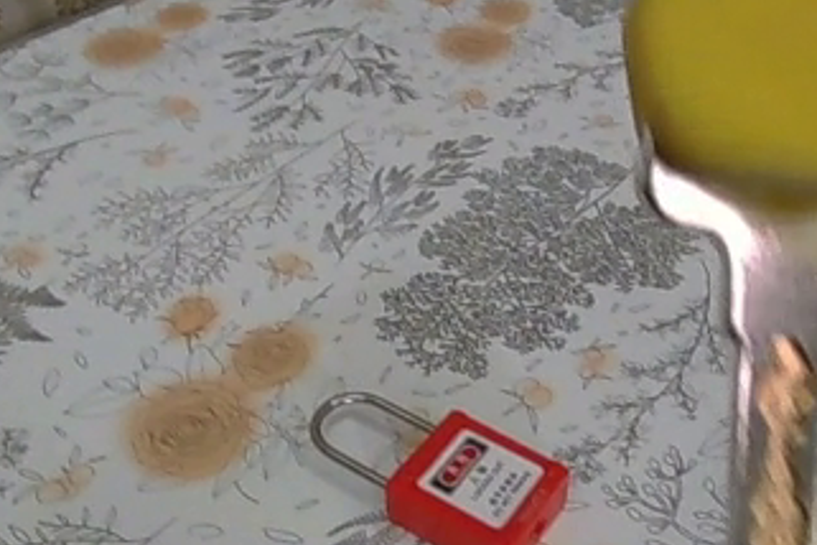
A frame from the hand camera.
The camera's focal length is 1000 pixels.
Operator: Would carrying the red padlock to the silver key move it farther from the camera or closer to the camera? Return JSON.
Robot: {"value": "closer"}
Operator: If the robot picked up the silver key, which horizontal direction would it need to carry it to reach the red padlock? Return JSON.
Robot: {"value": "left"}
Operator: Can you confirm whether the red padlock is wider than 2.1 in? Return JSON.
Robot: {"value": false}
